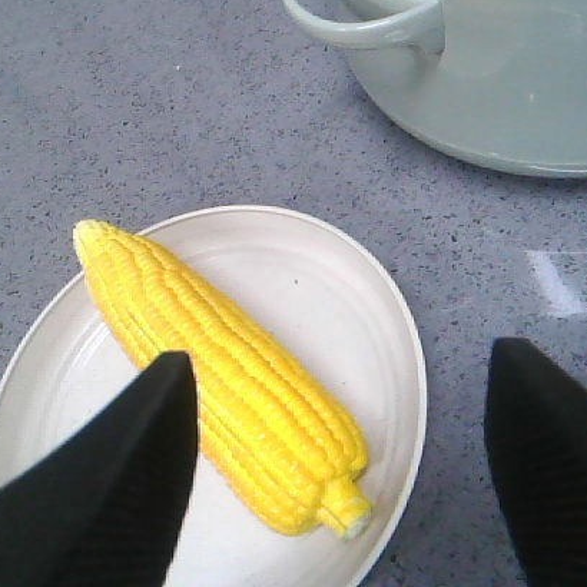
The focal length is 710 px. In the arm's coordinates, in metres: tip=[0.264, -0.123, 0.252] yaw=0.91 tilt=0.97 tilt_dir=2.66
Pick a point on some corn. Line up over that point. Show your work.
Corn: pixel (288, 447)
Spot straight below the gripper: (450, 544)
Gap right in the picture: about -0.053 m
Gap up in the picture: about 0.028 m
Picture right, in the arm's axes = (cos(yaw), sin(yaw)) = (cos(0.91), sin(0.91)) = (0.614, 0.790)
Picture up, in the arm's axes = (-sin(yaw), cos(yaw)) = (-0.790, 0.614)
Move = gap right * picture right + gap up * picture up = -0.053 * (0.614, 0.790) + 0.028 * (-0.790, 0.614) = (-0.055, -0.025) m
New position = tip + move = (0.264, -0.123) + (-0.055, -0.025) = (0.209, -0.148) m
Distance to move = sqrt((-0.055)^2 + (-0.025)^2) = 0.060 m
Lined up already (within 0.02 m)? 0.060 >= 0.02, so no
